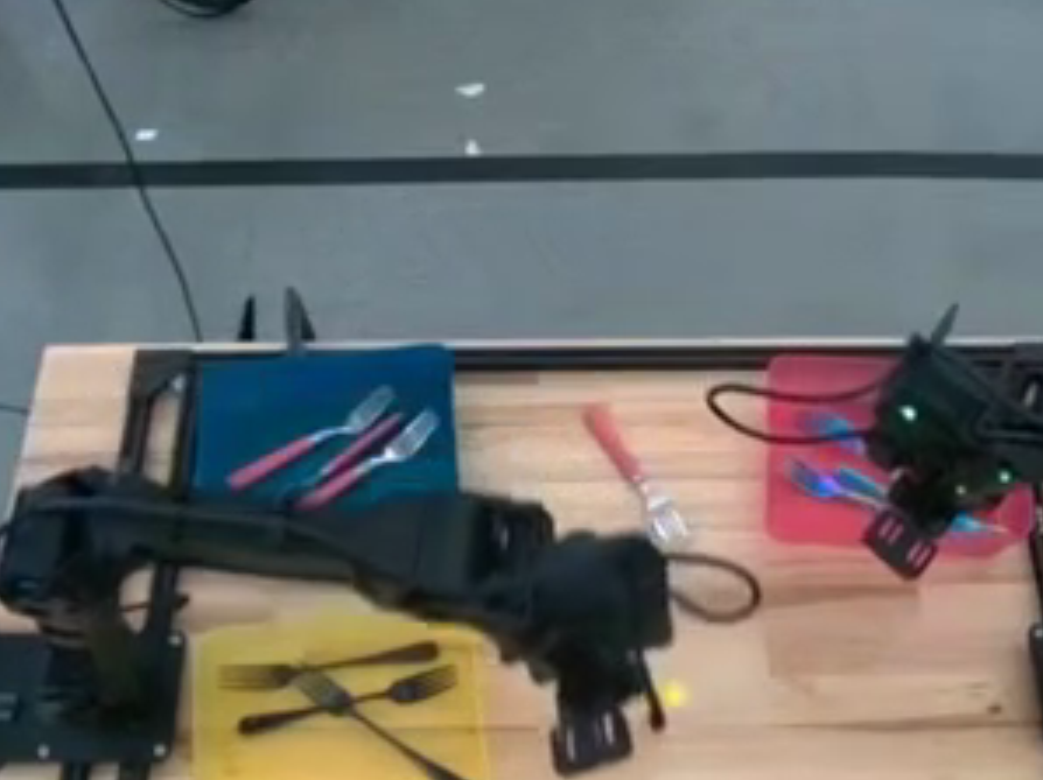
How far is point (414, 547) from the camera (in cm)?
64.7
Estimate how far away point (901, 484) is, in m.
0.932
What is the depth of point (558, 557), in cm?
67.1
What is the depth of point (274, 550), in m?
0.645
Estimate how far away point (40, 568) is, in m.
0.673
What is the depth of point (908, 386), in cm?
79.8
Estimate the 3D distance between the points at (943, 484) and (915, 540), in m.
0.049
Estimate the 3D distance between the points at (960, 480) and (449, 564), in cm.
42.8
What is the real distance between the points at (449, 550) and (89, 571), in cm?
21.7
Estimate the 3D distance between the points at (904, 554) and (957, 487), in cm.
6.6
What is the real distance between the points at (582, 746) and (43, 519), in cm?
37.0
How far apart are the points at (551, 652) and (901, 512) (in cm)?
32.5
